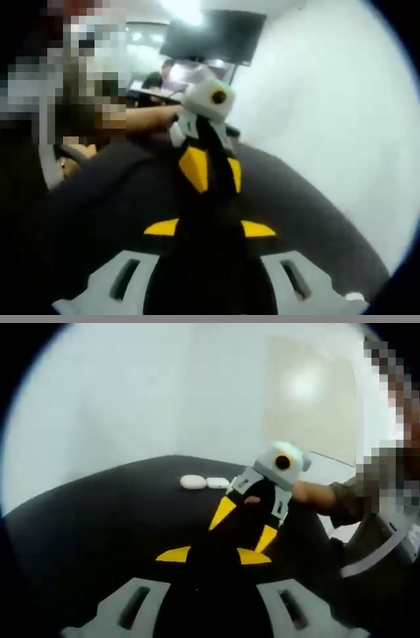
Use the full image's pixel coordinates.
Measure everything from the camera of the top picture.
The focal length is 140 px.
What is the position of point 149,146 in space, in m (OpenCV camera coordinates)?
(-0.124, -0.025, 0.264)

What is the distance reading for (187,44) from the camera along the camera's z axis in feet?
2.12

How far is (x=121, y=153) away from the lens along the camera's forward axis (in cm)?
19.5

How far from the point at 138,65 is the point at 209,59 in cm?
231.5

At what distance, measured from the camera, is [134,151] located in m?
0.22

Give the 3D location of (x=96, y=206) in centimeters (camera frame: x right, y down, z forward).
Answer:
(-10.7, 4.4, 9.2)

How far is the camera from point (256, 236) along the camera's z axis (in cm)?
7.8

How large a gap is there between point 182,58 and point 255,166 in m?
0.79

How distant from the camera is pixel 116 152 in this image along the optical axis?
7.55 inches

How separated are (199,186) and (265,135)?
0.95 m

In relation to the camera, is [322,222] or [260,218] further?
[322,222]

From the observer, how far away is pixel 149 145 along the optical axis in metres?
0.27

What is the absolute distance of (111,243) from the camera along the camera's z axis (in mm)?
72

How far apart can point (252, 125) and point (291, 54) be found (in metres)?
0.74

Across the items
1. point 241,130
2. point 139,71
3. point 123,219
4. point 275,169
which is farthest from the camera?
point 139,71

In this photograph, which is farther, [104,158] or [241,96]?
[241,96]

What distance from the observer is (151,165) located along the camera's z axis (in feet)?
0.67

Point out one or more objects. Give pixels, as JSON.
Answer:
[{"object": "dark screen", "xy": [213, 34]}]
